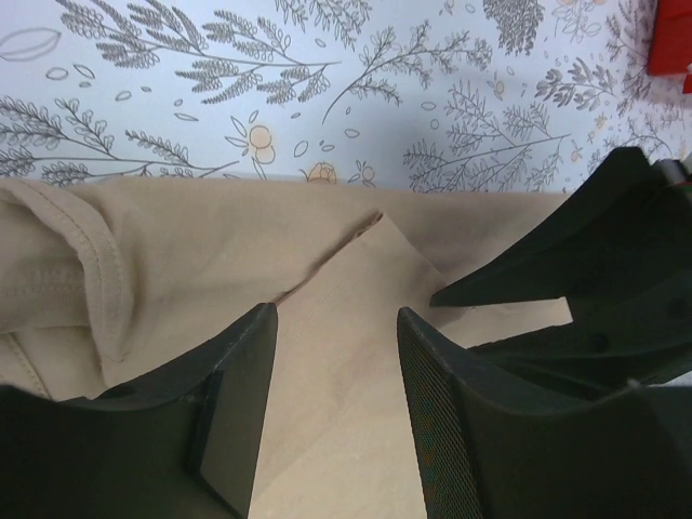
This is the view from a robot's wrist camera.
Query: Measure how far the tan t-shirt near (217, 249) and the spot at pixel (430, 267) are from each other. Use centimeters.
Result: My estimate is 12 cm.
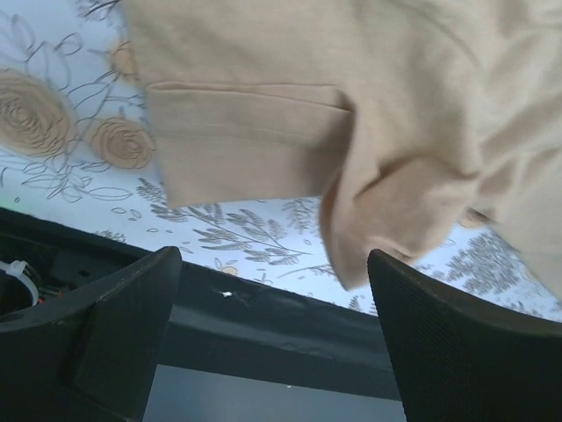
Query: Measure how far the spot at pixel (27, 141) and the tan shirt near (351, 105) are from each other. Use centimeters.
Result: My estimate is 15 cm.
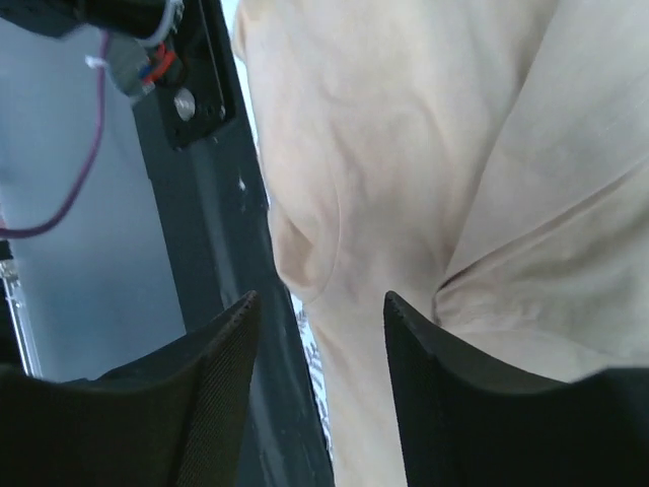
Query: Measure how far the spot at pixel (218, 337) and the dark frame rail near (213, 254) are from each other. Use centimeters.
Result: My estimate is 20 cm.
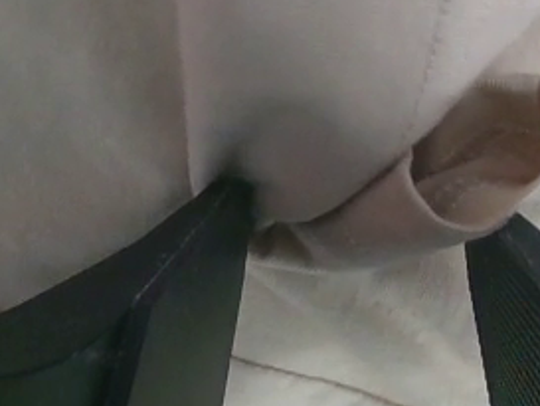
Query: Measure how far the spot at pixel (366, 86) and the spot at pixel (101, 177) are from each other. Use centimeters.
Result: My estimate is 5 cm.
